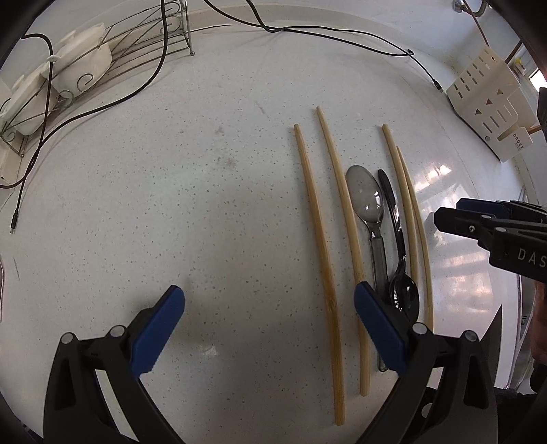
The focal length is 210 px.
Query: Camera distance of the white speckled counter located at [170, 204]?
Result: 13.3 centimetres
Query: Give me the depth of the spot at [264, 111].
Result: 16.0 centimetres
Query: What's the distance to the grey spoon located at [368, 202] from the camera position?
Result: 14.5 centimetres
